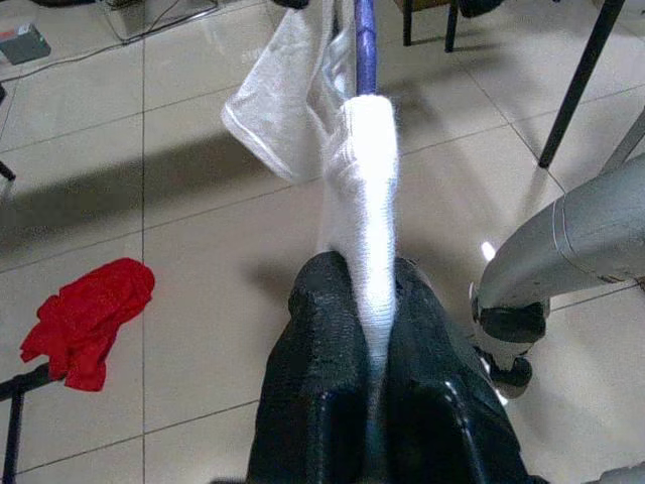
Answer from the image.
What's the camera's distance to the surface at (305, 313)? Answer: Approx. 2.7 inches
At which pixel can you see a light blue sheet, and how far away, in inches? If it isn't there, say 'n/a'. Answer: n/a
